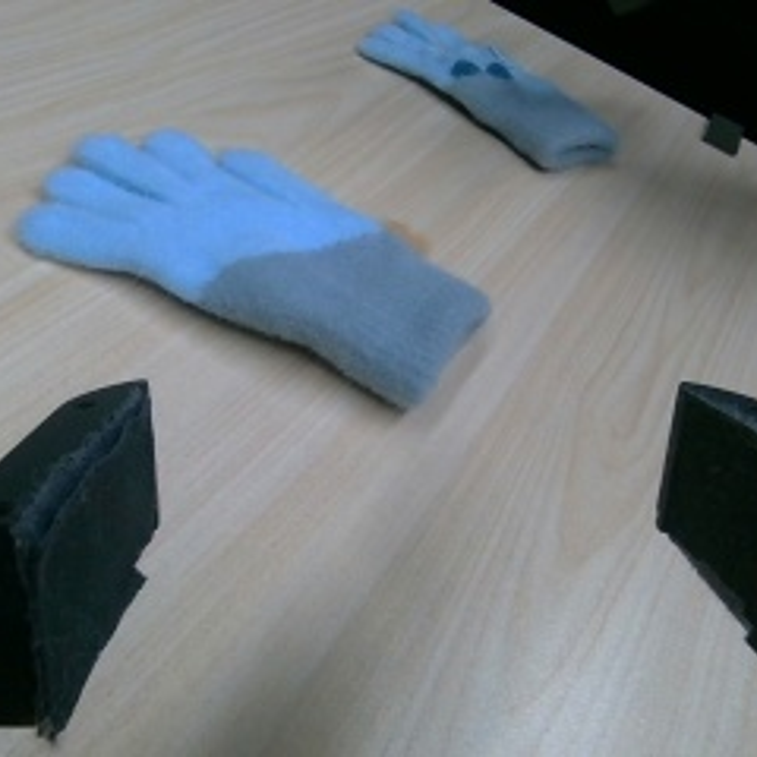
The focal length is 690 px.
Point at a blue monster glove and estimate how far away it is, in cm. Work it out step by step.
Position in the image: (171, 212)
Edges: (62, 167), (463, 336)
Size in pixels = √((463 − 62)² + (336 − 167)²) = 435 px
True size ≈ 13.0 cm
Distance = focal length × true size ÷ size in pixels = 690 × 13.0 ÷ 435 = 20.6 cm
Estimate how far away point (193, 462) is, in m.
0.16
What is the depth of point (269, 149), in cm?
25.6
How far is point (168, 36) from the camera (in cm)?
29.1
